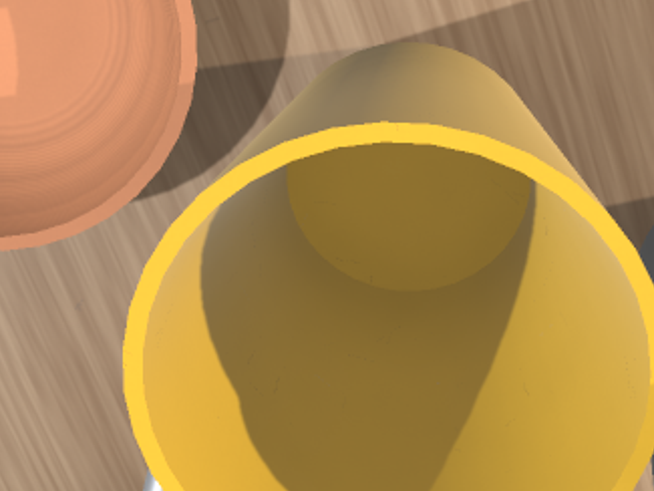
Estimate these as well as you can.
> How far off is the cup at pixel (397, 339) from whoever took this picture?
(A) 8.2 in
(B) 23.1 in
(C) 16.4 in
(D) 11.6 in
D
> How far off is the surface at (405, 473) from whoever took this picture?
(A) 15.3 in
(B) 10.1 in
B
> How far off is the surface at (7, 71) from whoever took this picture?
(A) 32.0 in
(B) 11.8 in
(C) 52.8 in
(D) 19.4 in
B
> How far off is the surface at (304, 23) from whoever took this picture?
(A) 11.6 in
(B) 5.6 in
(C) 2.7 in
A
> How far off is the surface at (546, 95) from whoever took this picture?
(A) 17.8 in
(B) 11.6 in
B
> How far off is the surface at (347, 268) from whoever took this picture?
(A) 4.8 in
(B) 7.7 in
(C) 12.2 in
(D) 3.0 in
C
